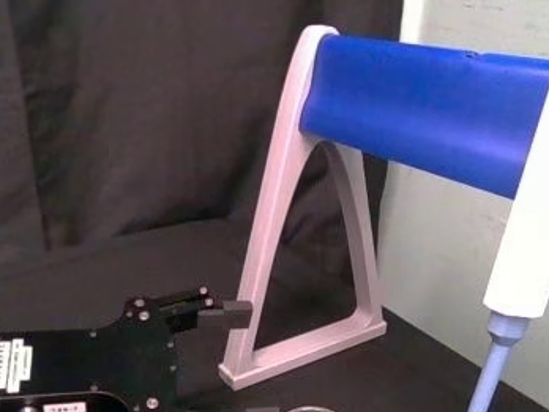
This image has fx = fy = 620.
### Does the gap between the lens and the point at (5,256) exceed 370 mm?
yes

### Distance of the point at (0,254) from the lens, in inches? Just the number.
28

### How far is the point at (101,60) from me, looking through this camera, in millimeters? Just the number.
706

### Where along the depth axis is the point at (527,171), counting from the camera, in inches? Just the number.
11

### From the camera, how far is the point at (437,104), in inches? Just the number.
14

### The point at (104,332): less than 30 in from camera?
yes

